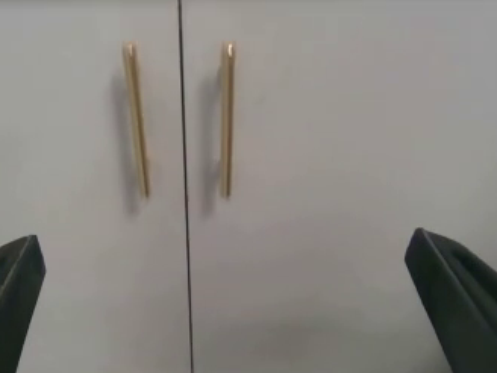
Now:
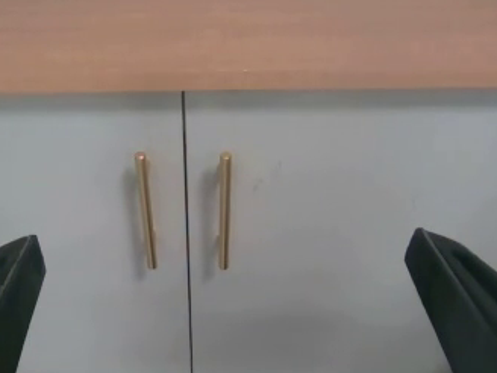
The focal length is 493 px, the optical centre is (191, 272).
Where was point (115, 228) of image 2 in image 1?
[104, 149]
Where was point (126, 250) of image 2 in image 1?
[117, 178]
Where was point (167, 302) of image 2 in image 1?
[163, 243]
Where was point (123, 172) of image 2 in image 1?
[112, 75]
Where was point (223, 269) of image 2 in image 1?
[225, 199]
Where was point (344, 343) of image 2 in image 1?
[359, 295]
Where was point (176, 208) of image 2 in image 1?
[172, 123]
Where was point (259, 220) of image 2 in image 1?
[266, 139]
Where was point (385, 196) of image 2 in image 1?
[408, 108]
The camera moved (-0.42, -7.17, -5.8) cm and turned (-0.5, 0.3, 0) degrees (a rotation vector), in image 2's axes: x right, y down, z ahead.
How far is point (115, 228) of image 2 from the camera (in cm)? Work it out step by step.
Match in image 1: (104, 149)
Lens distortion: small
Corrected for the turn = (104, 149) rotated by (0.5, -0.3, 0) degrees = (101, 144)
Parallax in y = 144 - 228 = -84 px
Pixels from centre = 144 - 272 = -128 px
Depth = (focal length * move down - pixels from centre * move ahead) / parallax = (493 * (-7.17) - (-128) * (-5.8)) / (-84) = (-3534.81 - 742.4) / (-84) = -4277.21 / (-84) = 50.9 cm
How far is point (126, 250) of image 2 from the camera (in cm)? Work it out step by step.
Match in image 1: (117, 178)
Lens distortion: small
Corrected for the turn = (117, 178) rotated by (0.5, -0.3, 0) degrees = (114, 173)
Parallax in y = 173 - 250 = -77 px
Pixels from centre = 173 - 272 = -99 px
Depth = (focal length * move down - pixels from centre * move ahead) / parallax = (493 * (-7.17) - (-99) * (-5.8)) / (-77) = (-3534.81 - 574.2) / (-77) = -4109.01 / (-77) = 53.4 cm
